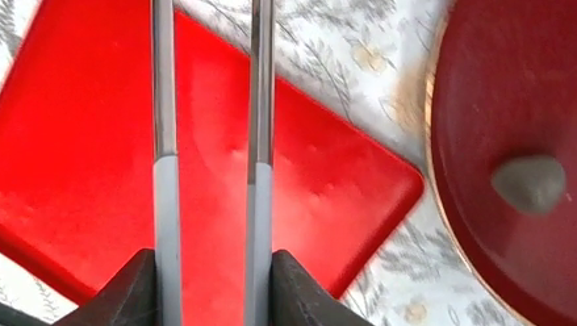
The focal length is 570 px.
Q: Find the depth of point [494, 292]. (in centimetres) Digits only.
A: 32.2
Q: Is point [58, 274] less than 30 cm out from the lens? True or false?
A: false
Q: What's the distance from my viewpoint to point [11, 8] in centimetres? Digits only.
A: 33.3
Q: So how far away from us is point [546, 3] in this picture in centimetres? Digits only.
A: 31.0
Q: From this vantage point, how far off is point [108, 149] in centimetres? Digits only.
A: 34.8
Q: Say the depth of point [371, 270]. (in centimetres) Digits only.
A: 35.5
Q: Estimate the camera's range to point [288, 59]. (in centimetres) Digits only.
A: 32.9
